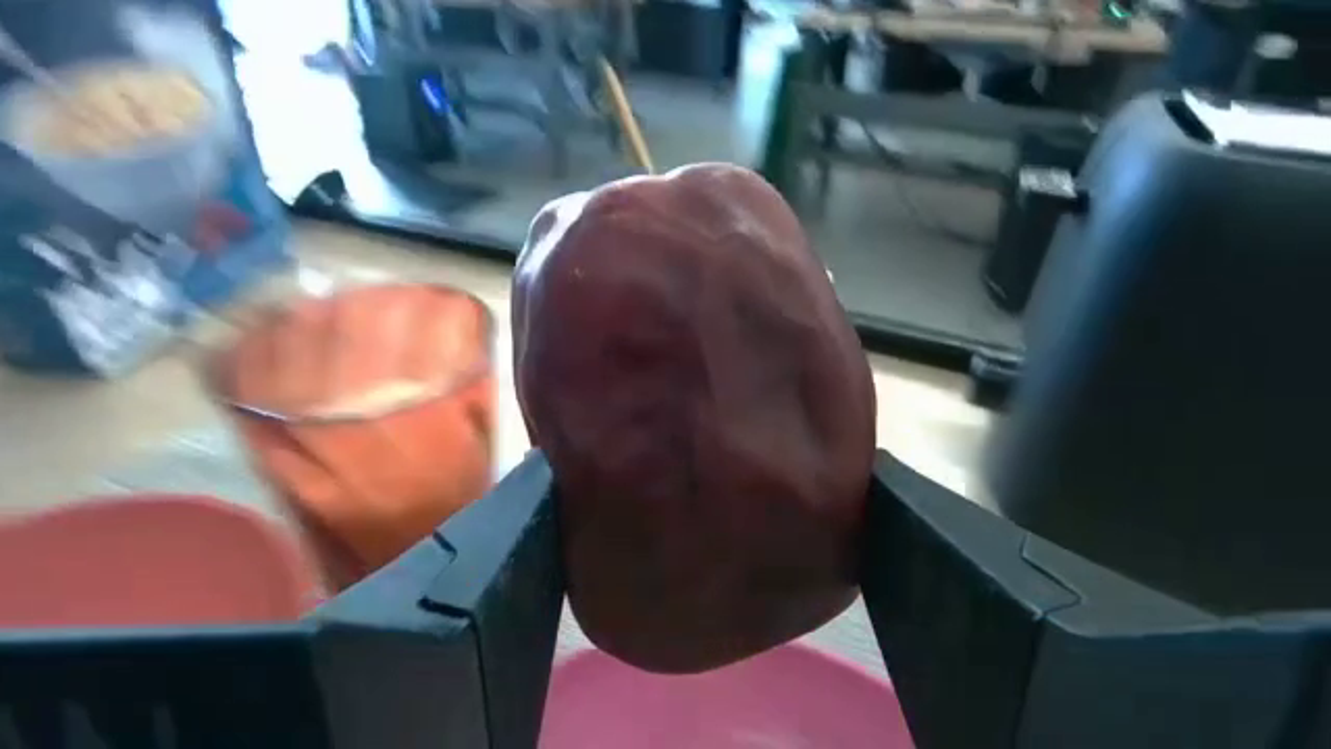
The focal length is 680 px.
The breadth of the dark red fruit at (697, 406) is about 49 mm.
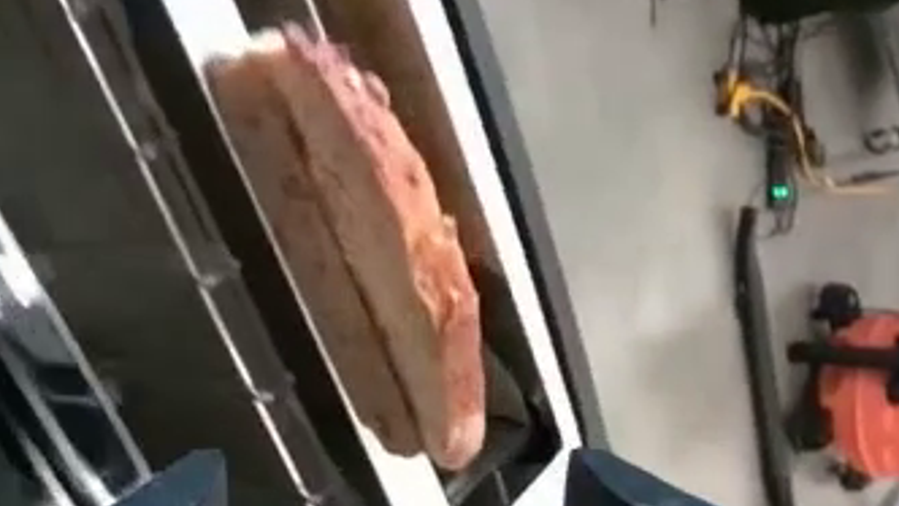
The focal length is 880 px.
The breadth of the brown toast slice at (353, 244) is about 26 mm.
